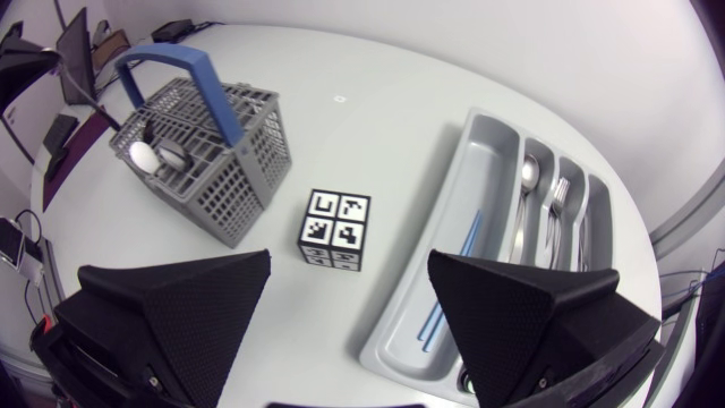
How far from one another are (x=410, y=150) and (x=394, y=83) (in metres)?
0.177

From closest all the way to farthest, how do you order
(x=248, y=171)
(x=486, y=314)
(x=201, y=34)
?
1. (x=486, y=314)
2. (x=248, y=171)
3. (x=201, y=34)

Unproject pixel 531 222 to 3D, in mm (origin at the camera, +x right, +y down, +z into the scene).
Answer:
(242, 43, 285)

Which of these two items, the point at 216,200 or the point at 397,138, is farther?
the point at 397,138

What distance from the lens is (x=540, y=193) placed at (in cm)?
29.5

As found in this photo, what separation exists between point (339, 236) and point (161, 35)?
3.860ft

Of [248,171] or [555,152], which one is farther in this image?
[555,152]

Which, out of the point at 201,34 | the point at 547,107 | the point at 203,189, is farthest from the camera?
the point at 201,34

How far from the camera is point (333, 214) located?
23.9cm

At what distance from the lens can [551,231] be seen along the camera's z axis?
0.278 m

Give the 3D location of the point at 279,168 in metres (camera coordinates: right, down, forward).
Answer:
(-0.090, -0.028, 0.311)

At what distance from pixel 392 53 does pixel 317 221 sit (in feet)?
1.557

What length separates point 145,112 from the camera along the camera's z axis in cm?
25.0

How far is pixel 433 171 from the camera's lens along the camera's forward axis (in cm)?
34.2

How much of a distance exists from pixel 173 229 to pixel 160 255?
43mm

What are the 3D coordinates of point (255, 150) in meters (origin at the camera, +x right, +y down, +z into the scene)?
(-0.099, -0.042, 0.250)

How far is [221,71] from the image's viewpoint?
517mm

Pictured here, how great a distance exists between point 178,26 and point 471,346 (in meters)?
1.222

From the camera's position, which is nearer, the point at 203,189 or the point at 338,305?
the point at 203,189

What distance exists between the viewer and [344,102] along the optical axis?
0.425m

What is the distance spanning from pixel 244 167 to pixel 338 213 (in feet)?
0.332

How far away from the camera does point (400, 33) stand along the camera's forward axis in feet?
1.761

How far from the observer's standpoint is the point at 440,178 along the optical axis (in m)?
0.335
